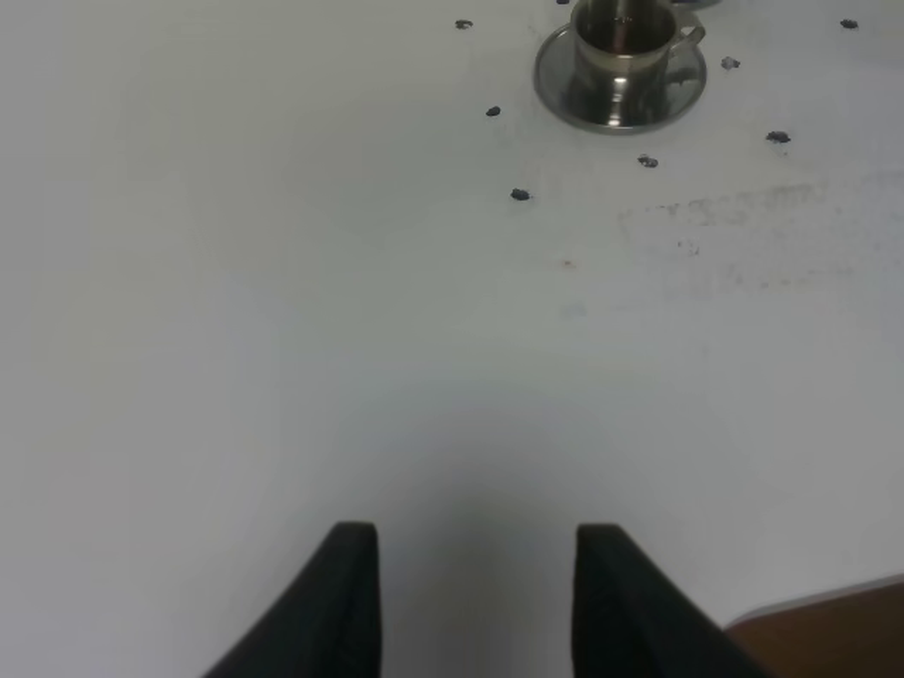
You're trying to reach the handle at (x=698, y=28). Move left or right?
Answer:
Right
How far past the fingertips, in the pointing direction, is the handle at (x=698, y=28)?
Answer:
39.9 centimeters
